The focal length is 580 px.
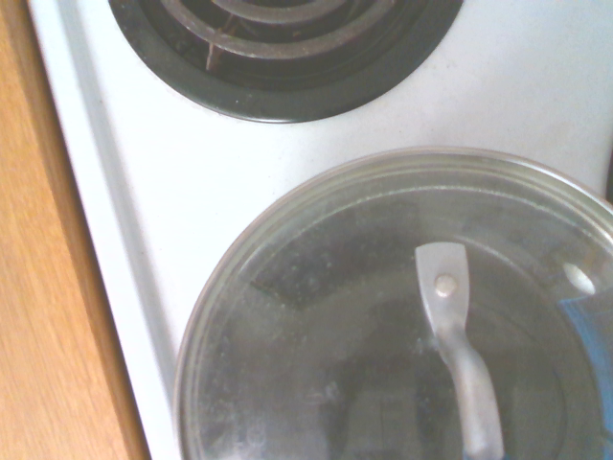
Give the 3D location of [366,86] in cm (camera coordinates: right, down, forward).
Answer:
(2.9, -6.8, 28.7)

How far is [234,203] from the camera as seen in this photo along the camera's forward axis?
29.0 cm

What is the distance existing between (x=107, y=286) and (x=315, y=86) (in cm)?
14.3

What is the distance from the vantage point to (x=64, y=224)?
0.938 feet

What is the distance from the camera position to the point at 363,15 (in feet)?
0.942

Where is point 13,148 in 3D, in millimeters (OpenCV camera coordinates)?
(-141, -37, 281)

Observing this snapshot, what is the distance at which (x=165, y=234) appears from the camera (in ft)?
0.958

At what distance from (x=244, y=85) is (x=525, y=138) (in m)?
0.140

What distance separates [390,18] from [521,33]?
63mm

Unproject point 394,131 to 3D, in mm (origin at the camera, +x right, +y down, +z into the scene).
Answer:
(42, -46, 286)

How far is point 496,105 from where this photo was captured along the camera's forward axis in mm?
284

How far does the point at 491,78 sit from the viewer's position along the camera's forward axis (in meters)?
0.284

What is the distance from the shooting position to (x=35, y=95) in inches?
11.41

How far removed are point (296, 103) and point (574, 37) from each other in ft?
0.450

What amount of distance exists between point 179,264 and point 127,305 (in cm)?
3.2

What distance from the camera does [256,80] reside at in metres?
0.292

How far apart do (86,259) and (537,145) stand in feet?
0.751

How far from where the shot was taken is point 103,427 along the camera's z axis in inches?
11.01
